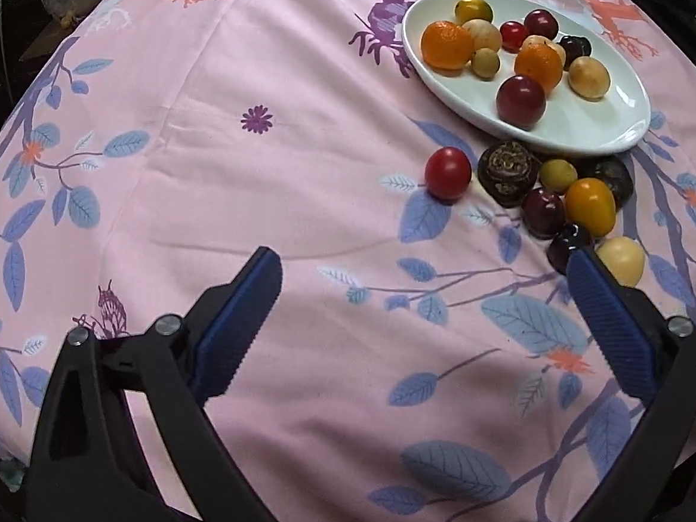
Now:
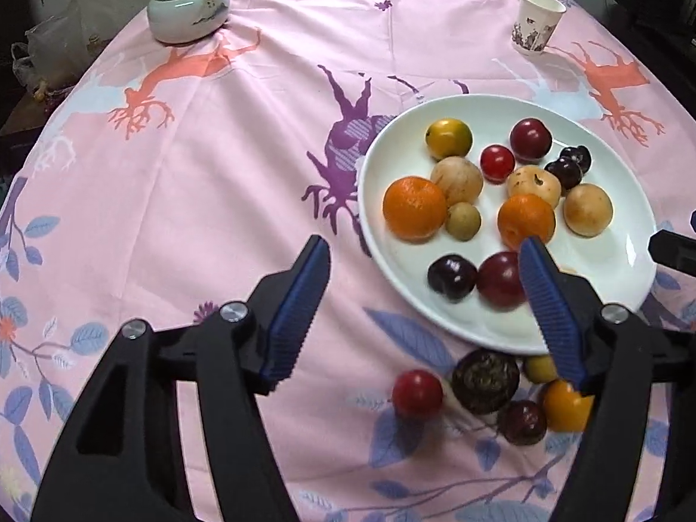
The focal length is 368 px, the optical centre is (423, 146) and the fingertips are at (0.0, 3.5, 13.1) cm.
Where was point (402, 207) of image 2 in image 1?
[438, 37]
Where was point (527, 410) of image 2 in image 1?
[545, 194]
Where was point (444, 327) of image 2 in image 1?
[474, 116]
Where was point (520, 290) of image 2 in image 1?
[538, 106]
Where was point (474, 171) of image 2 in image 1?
[495, 30]
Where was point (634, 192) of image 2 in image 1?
[628, 73]
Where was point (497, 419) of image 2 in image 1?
[519, 214]
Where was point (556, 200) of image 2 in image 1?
[562, 62]
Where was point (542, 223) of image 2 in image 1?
[550, 65]
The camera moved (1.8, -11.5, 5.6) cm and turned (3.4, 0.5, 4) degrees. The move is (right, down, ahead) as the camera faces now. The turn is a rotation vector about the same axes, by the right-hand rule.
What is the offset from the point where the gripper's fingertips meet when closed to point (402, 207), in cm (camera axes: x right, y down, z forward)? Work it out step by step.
Same point in image 1: (438, 37)
Lens distortion: small
Corrected for the turn = (438, 37) rotated by (-3.4, -0.5, -4) degrees = (428, 60)
Disparity in y = 60 - 207 = -147 px
Pixels from centre = 60 - 146 = -86 px
Depth = (focal length * move down - pixels from centre * move ahead) / disparity = (368 * (-11.5) - (-86) * 5.6) / (-147) = (-4232 - (-481.6)) / (-147) = -3750.4 / (-147) = 25.5 cm
Right of the camera = (x - centre x) * depth / focal length = (402 - 423) * 25.5 / 368 = -1.5 cm
Down from the camera = (y - centre y) * depth / focal length = (207 - 146) * 25.5 / 368 = 4.2 cm
Offset = (right, down, depth) - fingertips = (-1.5, 4.2, 25.5) - (0.0, 3.5, 13.1) = (-1.5, 0.7, 12.4) cm
Between the fingers? no
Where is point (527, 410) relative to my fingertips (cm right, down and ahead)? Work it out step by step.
Same point in image 1: (545, 194)
Lens distortion: too large to triangulate
Estimated depth ~ 16.7 cm
Right of the camera ~ 6.1 cm
Down from the camera ~ 15.4 cm
Offset = (right, down, depth) - fingertips = (6.1, 15.4, 16.7) - (0.0, 3.5, 13.1) = (6.1, 11.9, 3.6) cm
Between the fingers? no
